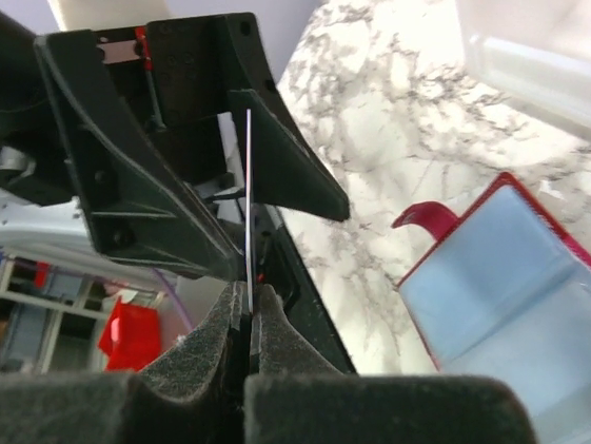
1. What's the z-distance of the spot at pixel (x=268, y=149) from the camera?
Approx. 23.6 centimetres.
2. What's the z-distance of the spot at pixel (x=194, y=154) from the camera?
Approx. 24.6 centimetres.
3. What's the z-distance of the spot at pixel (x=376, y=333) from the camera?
Approx. 33.1 centimetres.
